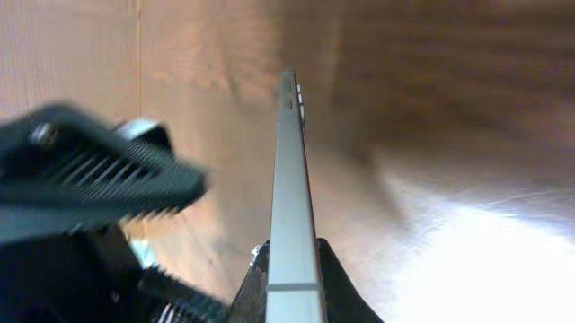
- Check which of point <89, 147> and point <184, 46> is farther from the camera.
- Point <184, 46>, it's more distant.
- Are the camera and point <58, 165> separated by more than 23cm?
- nope
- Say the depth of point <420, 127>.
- About 16.0cm.
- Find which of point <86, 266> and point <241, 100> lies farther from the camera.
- Point <241, 100> sits farther back.
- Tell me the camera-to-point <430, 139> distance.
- Somewhere near 15.5cm.
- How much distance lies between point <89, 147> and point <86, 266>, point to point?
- 7.5cm
